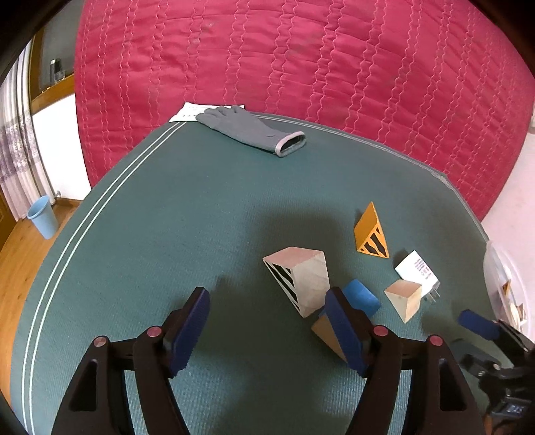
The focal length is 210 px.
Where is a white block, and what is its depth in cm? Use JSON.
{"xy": [300, 269], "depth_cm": 13.2}
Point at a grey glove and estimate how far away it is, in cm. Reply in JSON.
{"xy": [234, 121], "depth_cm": 30.7}
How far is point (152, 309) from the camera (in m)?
0.122
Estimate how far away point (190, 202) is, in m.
0.195
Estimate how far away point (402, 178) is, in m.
0.330
